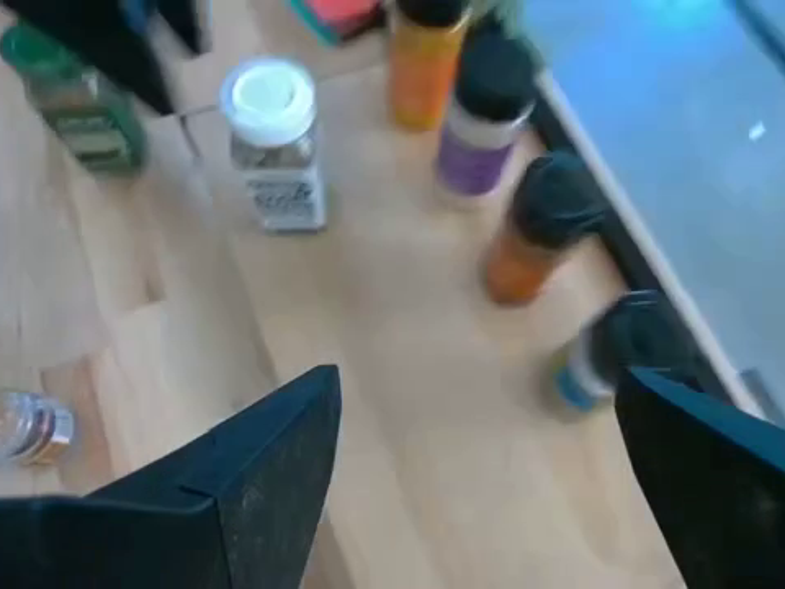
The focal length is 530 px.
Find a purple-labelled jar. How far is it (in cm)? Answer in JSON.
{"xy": [493, 100], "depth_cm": 27.2}
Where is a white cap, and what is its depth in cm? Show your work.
Position in the image: (267, 100)
Edge pixels: (219, 102), (314, 102)
Size in the image = 314 - 219 = 95 px
Actual size: about 4.4 cm
Depth = focal length * actual size / size in the image = 530 * 4.4 / 95 = 24.5 cm
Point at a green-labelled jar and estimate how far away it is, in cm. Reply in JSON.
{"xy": [85, 108], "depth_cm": 33.4}
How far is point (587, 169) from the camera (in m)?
0.26
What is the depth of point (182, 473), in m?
0.06
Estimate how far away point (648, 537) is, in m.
0.30
